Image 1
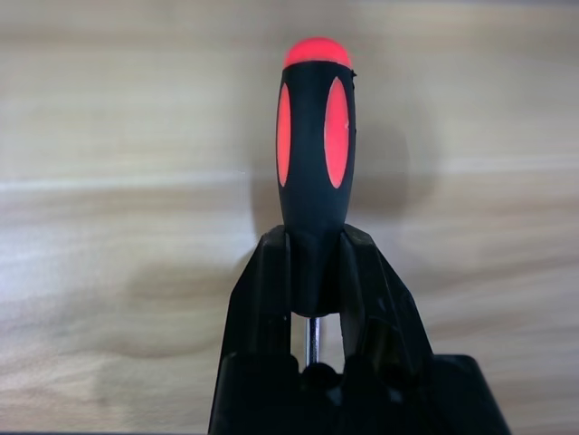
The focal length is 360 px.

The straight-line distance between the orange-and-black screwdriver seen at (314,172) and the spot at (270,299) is 4 cm.
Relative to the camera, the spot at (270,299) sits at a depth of 9 cm.
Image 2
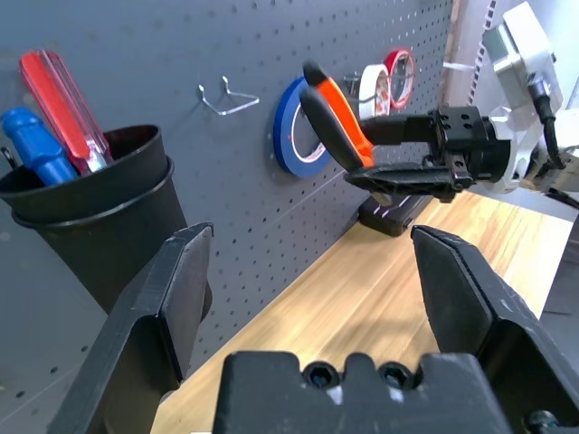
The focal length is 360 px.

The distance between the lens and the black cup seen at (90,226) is 17 cm.
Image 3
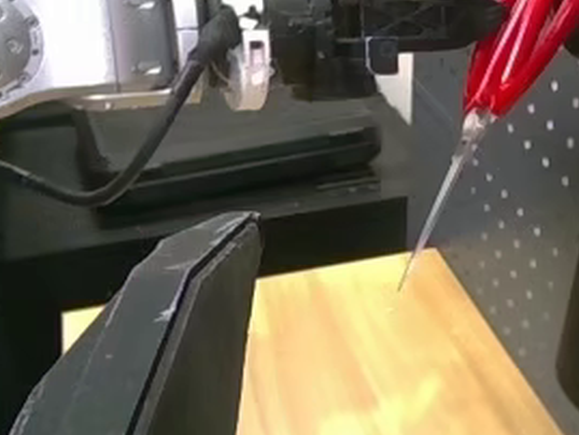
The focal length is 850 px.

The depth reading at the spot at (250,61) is 34 cm.
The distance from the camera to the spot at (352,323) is 62 cm.
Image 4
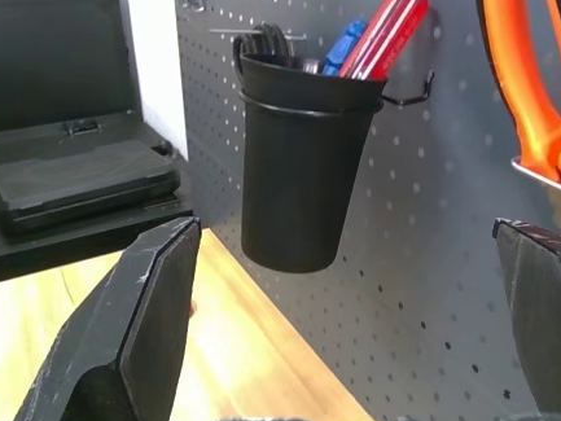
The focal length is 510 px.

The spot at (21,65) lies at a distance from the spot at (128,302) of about 157 cm.
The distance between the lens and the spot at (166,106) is 128 cm.
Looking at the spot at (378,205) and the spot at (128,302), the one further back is the spot at (378,205).
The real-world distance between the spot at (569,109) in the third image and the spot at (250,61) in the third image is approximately 20 cm.
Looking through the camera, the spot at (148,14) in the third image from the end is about 25 cm away.
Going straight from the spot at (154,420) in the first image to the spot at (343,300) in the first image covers 9 cm.
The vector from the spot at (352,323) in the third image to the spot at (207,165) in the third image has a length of 41 cm.
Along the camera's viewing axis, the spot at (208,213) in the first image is 15 cm out.
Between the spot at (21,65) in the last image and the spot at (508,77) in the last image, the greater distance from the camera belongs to the spot at (21,65) in the last image.
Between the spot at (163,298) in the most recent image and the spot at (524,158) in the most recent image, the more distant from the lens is the spot at (524,158) in the most recent image.
